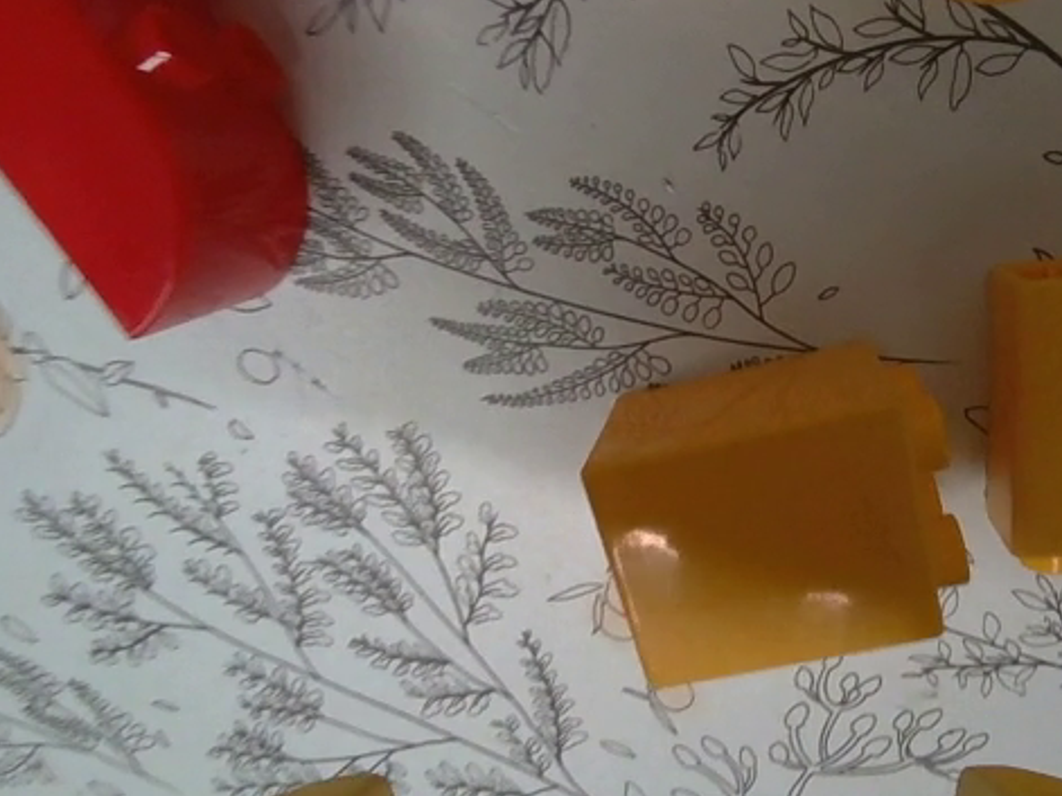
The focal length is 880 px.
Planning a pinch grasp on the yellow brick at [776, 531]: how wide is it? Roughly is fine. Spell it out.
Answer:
Four centimetres.
